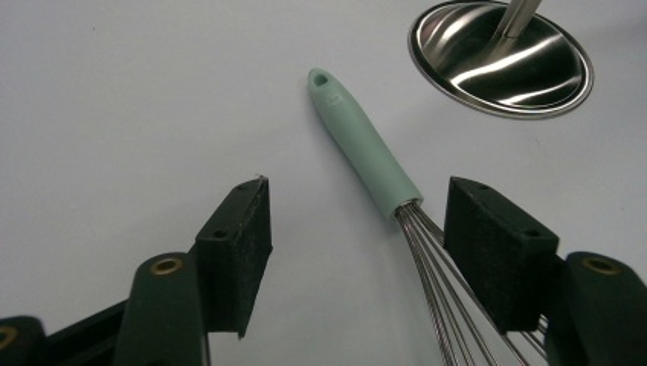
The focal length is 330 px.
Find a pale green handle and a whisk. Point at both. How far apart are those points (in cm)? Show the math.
Pale green handle: pixel (394, 191), depth ≈ 17.3 cm
Whisk: pixel (452, 301), depth ≈ 16.8 cm
Offset across the image ≈ 6.3 cm
Depth offset = 17.3 − 16.8 = 0.5 cm
Distance = √(offset across the image² + depth offset²) = √(6.3² + 0.5²) = 6.3 cm
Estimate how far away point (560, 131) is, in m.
0.231
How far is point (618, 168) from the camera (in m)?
0.216
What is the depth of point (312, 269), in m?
0.176
